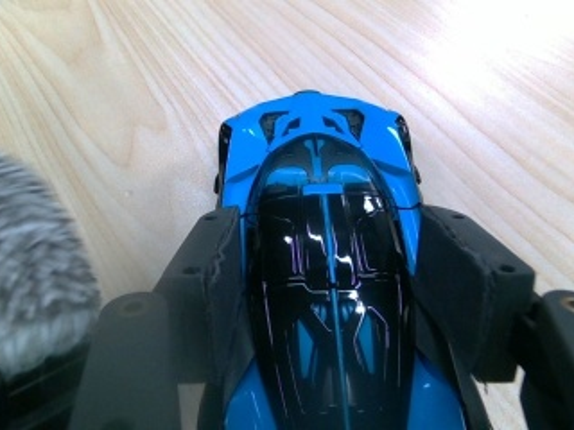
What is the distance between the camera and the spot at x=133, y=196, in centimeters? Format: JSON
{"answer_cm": 15.4}
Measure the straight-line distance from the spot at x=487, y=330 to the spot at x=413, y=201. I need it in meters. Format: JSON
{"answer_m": 0.041}
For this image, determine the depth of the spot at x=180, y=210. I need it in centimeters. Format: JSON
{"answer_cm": 14.9}
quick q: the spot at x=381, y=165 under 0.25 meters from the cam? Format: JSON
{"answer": true}
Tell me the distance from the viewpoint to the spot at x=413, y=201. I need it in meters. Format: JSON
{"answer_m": 0.100}
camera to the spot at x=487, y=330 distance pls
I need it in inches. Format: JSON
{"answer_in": 2.6}
